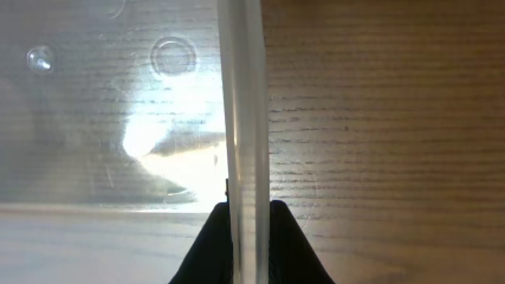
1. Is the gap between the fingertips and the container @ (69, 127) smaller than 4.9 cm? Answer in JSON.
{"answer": false}
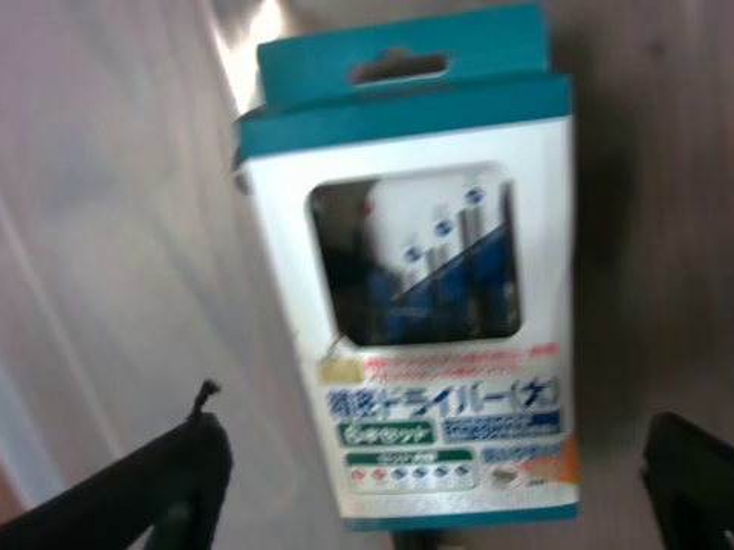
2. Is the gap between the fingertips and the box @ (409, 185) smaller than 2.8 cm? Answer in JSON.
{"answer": false}
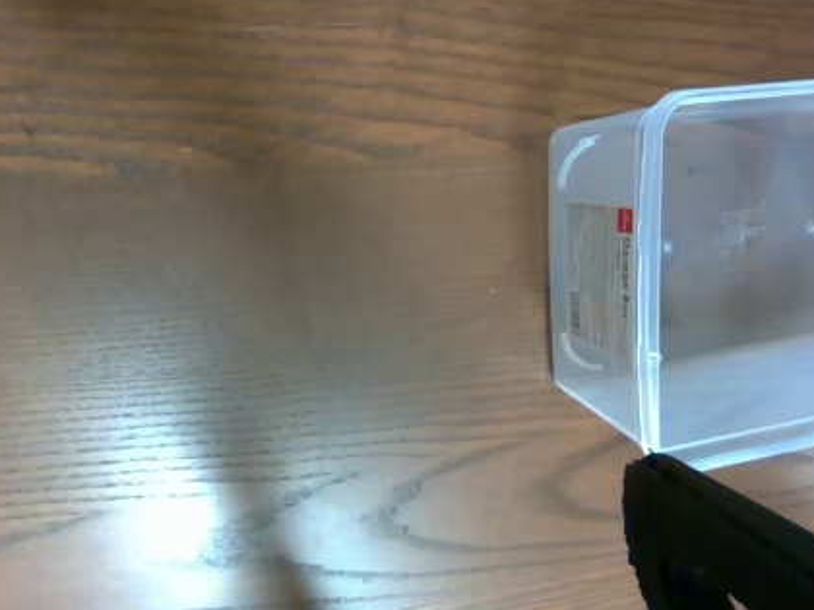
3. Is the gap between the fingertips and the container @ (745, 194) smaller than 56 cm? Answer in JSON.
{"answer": true}
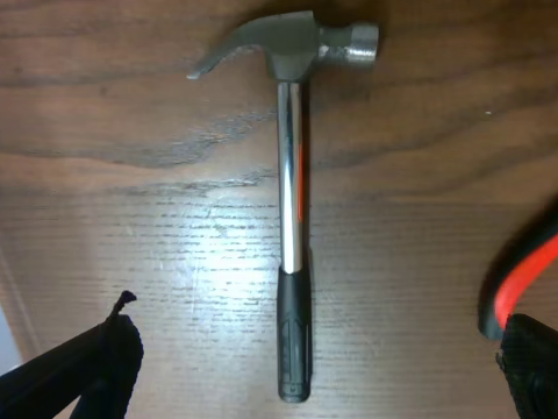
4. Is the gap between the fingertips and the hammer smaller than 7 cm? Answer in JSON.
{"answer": false}
